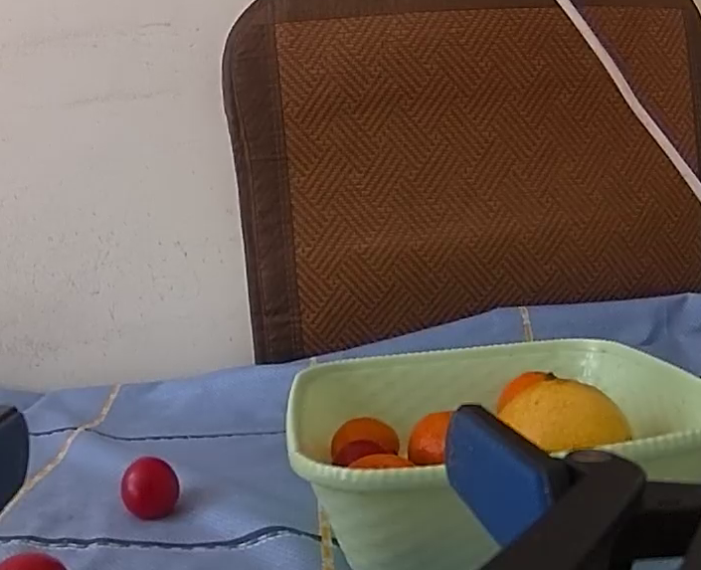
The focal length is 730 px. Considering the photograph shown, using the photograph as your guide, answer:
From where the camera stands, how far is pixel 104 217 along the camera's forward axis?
21.50 inches

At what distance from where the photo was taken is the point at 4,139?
1.750ft

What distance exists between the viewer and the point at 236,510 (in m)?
0.323

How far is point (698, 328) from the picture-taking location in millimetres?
516

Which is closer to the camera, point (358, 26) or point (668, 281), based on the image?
point (358, 26)

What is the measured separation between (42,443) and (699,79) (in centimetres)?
55.3

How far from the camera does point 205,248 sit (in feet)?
1.810

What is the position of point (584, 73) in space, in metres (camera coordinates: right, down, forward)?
(0.178, -0.153, 0.520)

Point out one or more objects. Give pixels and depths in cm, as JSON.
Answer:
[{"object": "yellow-orange fruit", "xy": [570, 413], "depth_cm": 27.2}, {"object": "pale green basket", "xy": [386, 542], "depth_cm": 24.3}]

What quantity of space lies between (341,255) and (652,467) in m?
0.330

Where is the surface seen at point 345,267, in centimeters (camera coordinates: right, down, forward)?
(-0.3, -1.3, 53.6)

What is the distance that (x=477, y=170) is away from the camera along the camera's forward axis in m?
0.530

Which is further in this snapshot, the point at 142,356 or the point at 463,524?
the point at 142,356

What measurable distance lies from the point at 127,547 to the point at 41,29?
16.40 inches

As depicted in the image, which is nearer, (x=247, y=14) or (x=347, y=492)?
(x=347, y=492)

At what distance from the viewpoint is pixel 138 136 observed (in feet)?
1.764

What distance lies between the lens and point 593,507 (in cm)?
8.0

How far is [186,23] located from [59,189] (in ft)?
0.533
